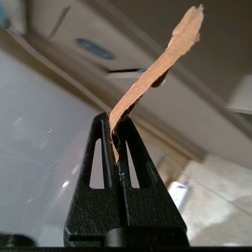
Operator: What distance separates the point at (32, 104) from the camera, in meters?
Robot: 0.764 m
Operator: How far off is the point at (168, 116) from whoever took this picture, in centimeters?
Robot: 72.7 cm
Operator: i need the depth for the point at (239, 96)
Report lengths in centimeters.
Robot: 42.2 cm
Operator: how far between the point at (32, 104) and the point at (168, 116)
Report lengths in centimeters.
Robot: 45.9 cm
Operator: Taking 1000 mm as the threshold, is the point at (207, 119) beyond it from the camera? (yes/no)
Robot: No
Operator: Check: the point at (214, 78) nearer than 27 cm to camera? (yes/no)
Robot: No
